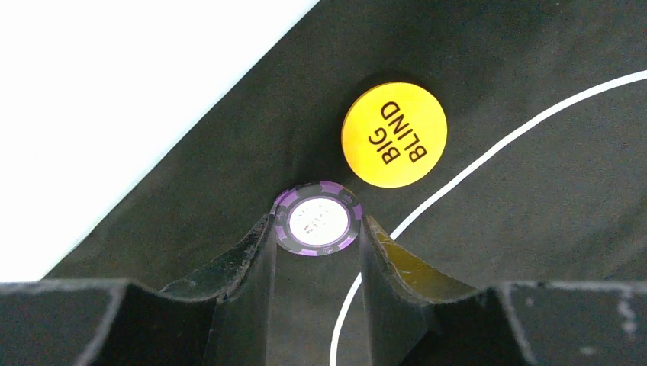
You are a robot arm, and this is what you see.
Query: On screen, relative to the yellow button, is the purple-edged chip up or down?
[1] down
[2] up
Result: 1
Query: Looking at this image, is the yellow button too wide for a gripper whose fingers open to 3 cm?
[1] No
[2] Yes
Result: 2
